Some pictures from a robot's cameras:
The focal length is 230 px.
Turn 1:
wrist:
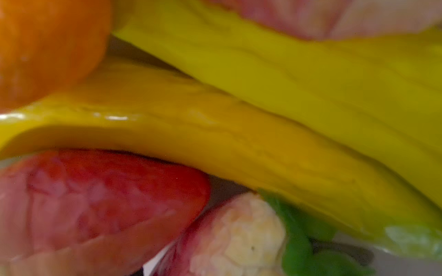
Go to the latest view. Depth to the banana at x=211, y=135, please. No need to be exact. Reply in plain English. About 7 cm from the camera.
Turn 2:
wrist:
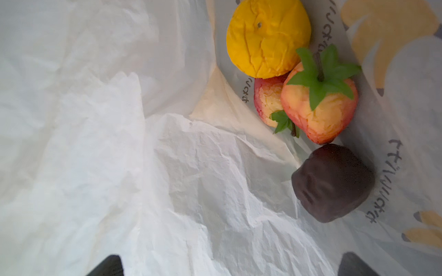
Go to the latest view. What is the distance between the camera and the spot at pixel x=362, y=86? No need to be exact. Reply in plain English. I'd estimate 16 cm.
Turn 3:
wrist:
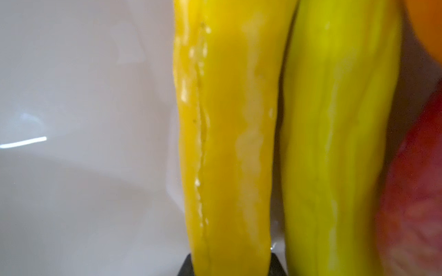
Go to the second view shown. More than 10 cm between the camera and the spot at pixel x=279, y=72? Yes
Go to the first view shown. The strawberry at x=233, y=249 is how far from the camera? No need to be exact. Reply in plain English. About 7 cm.
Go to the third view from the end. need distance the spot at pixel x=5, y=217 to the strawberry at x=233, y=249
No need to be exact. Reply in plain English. Around 7 cm, point to point.
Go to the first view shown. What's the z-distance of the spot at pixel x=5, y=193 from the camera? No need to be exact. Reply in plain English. About 7 cm.
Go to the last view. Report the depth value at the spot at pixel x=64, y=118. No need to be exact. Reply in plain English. Approximately 7 cm.
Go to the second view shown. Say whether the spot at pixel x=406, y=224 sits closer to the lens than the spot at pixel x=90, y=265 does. Yes
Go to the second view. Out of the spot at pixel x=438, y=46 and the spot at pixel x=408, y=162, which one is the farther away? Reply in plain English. That's the spot at pixel x=408, y=162.
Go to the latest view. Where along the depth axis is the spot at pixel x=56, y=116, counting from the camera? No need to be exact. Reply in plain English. 7 cm from the camera.
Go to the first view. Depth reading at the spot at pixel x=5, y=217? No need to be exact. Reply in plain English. Somewhere near 7 cm.
